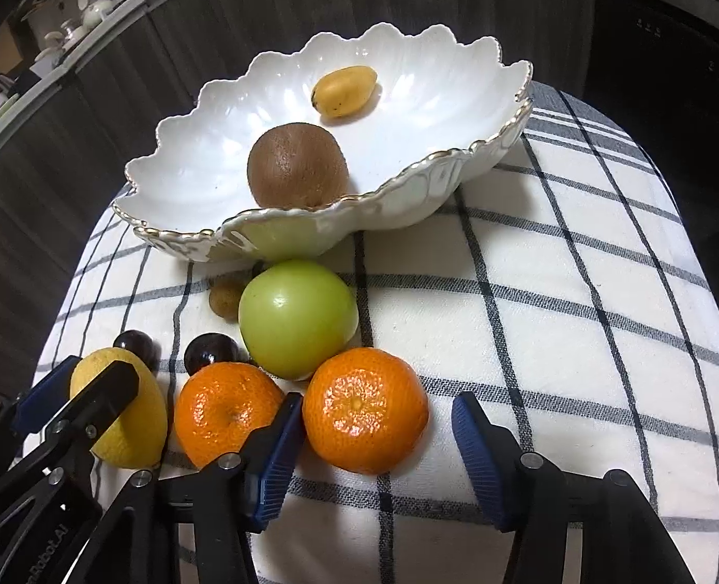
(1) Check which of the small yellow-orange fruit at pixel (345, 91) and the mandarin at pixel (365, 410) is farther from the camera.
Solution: the small yellow-orange fruit
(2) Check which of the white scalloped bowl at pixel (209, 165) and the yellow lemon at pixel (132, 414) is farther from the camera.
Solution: the white scalloped bowl
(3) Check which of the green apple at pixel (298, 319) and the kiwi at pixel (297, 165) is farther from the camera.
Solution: the kiwi
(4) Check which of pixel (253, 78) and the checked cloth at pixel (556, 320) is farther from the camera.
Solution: pixel (253, 78)
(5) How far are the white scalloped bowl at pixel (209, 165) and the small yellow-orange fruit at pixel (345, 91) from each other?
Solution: It comes to 128 mm.
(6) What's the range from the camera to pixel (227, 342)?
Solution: Its depth is about 139 mm.
